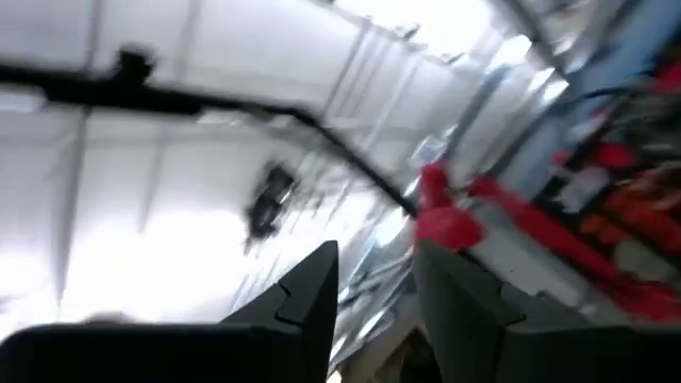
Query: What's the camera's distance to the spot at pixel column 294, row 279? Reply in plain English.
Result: It's about 0.076 metres away.
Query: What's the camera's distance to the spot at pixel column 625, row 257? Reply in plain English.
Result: It's about 2.297 metres away.
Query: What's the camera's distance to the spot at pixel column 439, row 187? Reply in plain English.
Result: It's about 0.536 metres away.
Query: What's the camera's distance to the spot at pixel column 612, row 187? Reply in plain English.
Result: It's about 2.243 metres away.
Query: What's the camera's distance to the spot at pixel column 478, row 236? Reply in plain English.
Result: It's about 0.517 metres away.
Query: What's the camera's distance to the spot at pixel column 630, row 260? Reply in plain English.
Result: It's about 2.260 metres away.
